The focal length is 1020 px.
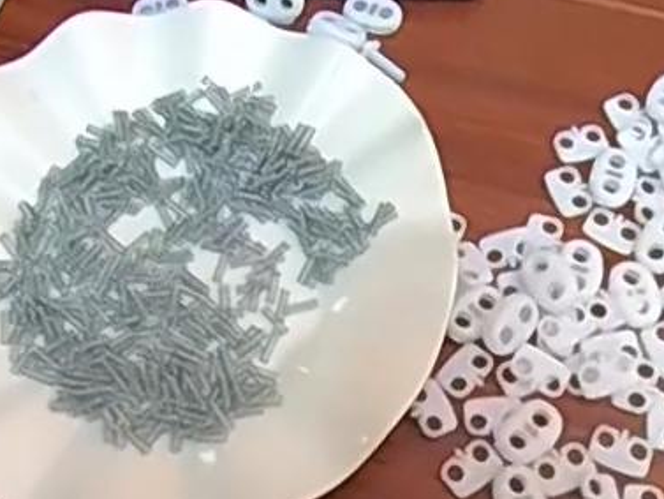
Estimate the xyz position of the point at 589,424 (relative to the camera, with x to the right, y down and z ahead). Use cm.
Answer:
(8.1, 5.5, 32.9)

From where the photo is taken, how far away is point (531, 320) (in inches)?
13.25

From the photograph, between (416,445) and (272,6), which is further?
(272,6)

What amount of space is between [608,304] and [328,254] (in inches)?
3.69

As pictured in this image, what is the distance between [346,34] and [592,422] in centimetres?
16.5

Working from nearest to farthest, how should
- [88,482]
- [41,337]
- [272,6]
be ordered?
[88,482] → [41,337] → [272,6]

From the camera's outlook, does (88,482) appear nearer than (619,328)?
Yes

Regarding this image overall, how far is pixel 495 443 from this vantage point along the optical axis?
1.065ft

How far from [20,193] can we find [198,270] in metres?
0.069

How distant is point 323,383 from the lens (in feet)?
1.062

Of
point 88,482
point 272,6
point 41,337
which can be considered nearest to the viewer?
point 88,482

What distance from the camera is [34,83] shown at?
362 millimetres

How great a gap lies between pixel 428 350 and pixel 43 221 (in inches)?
5.53

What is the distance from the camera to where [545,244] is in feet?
1.160

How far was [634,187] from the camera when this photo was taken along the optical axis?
0.361m

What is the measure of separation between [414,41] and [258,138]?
0.077 m

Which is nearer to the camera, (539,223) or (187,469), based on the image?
(187,469)

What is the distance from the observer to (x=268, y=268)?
1.137 feet

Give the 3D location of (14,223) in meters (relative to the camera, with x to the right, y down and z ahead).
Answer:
(-0.110, -0.009, 0.347)

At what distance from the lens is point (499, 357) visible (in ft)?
1.100

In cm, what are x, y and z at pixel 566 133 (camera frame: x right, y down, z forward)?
(8.4, -4.2, 37.1)

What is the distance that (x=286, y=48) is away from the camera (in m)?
0.367

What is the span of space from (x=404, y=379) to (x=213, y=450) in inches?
2.44
